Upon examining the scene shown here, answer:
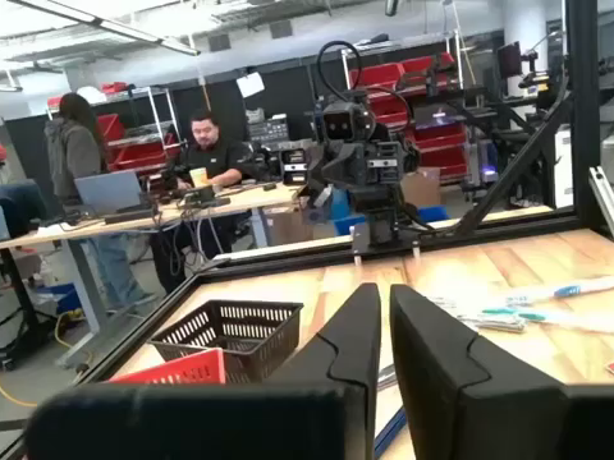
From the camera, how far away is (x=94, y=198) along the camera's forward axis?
2464 millimetres

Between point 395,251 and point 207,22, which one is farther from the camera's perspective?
point 207,22

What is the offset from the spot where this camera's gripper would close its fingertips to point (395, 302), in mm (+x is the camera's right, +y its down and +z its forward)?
(-1, -4, -15)

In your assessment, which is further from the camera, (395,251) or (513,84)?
(513,84)

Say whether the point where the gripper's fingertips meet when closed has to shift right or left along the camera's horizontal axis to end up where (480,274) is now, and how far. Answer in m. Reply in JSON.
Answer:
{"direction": "right", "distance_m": 0.243}

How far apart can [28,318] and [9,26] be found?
9.377 feet

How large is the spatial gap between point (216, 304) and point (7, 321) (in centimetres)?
273.3

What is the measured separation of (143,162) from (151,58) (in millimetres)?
1097

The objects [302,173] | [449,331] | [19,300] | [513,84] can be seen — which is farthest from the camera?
[513,84]

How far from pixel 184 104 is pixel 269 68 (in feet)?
3.240

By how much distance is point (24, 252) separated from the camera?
2.894 meters

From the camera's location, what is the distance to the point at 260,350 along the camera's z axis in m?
0.449

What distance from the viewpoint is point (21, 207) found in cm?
244.4

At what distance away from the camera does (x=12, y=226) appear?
238.8 centimetres

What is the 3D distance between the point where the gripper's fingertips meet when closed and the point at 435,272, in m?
0.566

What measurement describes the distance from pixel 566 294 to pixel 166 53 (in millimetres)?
4774

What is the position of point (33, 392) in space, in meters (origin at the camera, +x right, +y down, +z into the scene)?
(-1.432, 0.862, 2.306)

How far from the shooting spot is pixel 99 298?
287.6 cm

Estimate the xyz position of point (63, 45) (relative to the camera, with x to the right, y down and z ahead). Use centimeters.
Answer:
(-242.0, -184.8, 437.9)

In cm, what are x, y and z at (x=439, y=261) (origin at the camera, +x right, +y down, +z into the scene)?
(22.6, 5.3, 68.6)

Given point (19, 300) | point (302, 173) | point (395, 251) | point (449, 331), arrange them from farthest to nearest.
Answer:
point (19, 300) → point (395, 251) → point (302, 173) → point (449, 331)

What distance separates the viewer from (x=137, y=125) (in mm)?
4691

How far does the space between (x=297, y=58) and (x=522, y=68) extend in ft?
7.169

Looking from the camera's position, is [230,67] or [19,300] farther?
[230,67]

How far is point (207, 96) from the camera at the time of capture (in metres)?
4.454

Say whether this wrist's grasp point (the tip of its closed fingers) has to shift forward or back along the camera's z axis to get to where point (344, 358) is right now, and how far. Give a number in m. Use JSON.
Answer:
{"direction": "back", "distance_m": 0.042}

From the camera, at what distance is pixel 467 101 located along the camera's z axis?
10.850 ft
